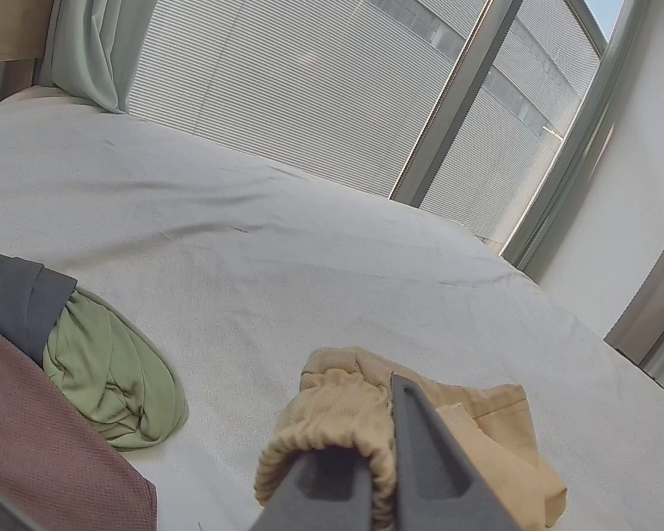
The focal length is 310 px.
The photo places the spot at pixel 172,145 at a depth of 0.783 m.
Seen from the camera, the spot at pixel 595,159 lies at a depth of 1.504 m.
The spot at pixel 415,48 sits 1.145 m from the camera.
